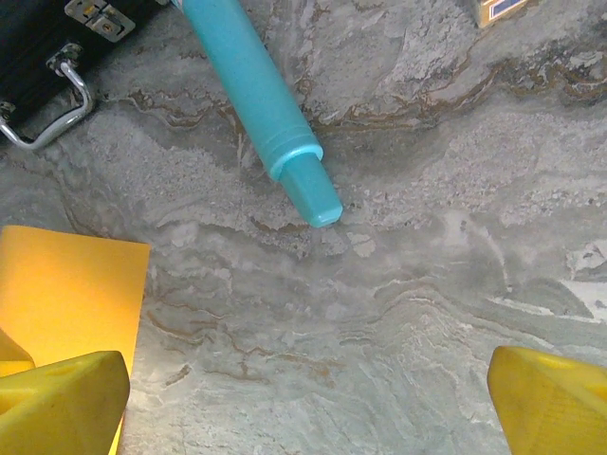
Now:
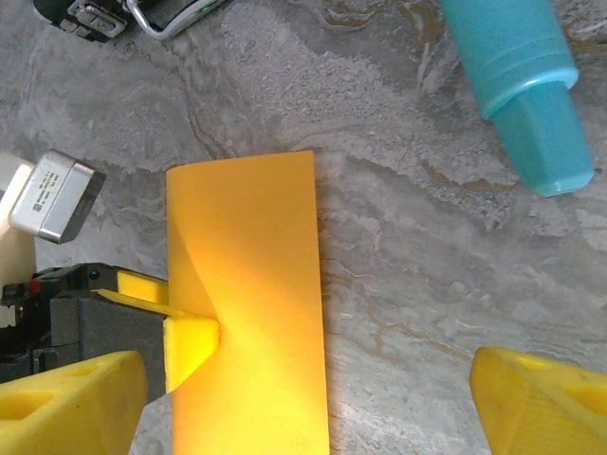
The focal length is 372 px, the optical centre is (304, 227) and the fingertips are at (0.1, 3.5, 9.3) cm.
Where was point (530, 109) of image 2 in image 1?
[294, 172]
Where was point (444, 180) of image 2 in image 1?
[266, 229]
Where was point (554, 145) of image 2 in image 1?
[314, 193]
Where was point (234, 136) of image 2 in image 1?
[108, 223]
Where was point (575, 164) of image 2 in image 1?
[330, 202]
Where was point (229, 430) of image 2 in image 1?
out of view
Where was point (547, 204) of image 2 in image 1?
[330, 232]
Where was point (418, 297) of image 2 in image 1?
[265, 322]
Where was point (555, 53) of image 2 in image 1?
[302, 136]
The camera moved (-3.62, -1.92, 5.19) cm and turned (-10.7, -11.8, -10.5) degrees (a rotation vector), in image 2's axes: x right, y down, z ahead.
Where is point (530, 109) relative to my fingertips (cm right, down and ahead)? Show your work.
Same point in image 1: (294, 172)
Lens distortion: small
Without the rotation = (294, 172) rotated by (10.7, 11.8, 10.5) degrees = (390, 103)
Shift in x = 390 − 530 = -140 px
Pixels from centre = 390 − 304 = 86 px
Depth = (focal length × move right − pixels from centre × move ahead) ÷ shift = (372 × (-3.62) − 86 × 5.19) ÷ (-140) = (-1346.64 − 446.34) ÷ (-140) = -1792.98 ÷ (-140) = 12.8 cm
Right of the camera = (x − centre x) × depth ÷ focal length = (530 − 304) × 12.8 ÷ 372 = 7.8 cm
Down from the camera = (y − centre y) × depth ÷ focal length = (109 − 227) × 12.8 ÷ 372 = -4.1 cm
Offset = (right, down, depth) − fingertips = (7.8, -4.1, 12.8) − (0.1, 3.5, 9.3) = (7.7, -7.6, 3.5) cm
Between the fingers? no
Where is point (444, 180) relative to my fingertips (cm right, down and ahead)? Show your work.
Same point in image 1: (266, 229)
Lens distortion: small
Without the rotation = (266, 229) rotated by (10.7, 11.8, 10.5) degrees = (349, 159)
Shift in x = 349 − 444 = -95 px
Pixels from centre = 349 − 304 = 45 px
Depth = (focal length × move right − pixels from centre × move ahead) ÷ shift = (372 × (-3.62) − 45 × 5.19) ÷ (-95) = (-1346.64 − 233.55) ÷ (-95) = -1580.19 ÷ (-95) = 16.6 cm
Right of the camera = (x − centre x) × depth ÷ focal length = (444 − 304) × 16.6 ÷ 372 = 6.2 cm
Down from the camera = (y − centre y) × depth ÷ focal length = (180 − 227) × 16.6 ÷ 372 = -2.1 cm
Offset = (right, down, depth) − fingertips = (6.2, -2.1, 16.6) − (0.1, 3.5, 9.3) = (6.1, -5.6, 7.3) cm
Between the fingers? no
